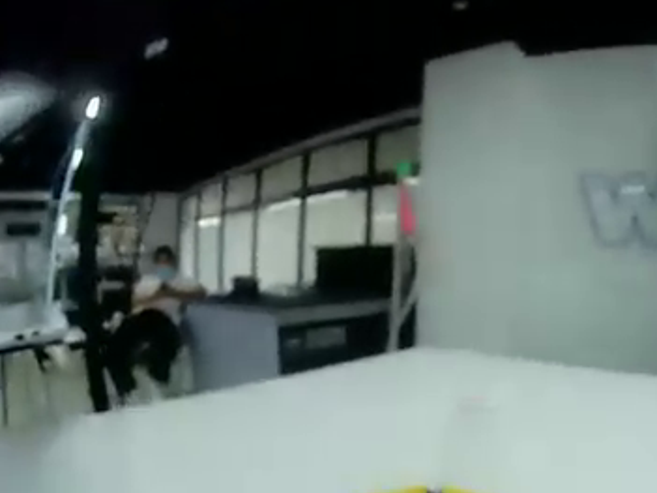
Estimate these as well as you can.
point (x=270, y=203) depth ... 4.83 m
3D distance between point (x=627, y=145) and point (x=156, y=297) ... 3.28 m
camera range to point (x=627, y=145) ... 1.96 m
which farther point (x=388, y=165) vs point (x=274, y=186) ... point (x=274, y=186)
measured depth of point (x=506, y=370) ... 0.73 m
